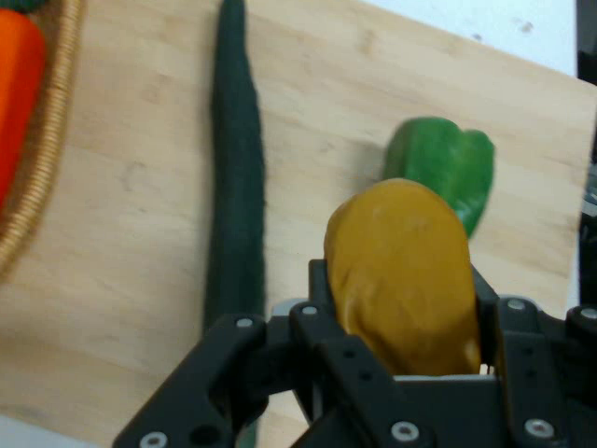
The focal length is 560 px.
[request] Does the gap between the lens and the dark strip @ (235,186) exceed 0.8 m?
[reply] No.
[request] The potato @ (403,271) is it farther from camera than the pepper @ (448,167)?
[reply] No.
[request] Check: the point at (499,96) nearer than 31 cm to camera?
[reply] No.
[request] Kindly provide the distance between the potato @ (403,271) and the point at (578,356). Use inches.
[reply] About 2.0 in.
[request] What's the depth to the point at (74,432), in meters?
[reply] About 0.322 m.
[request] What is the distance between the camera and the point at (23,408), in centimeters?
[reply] About 32.2 cm.
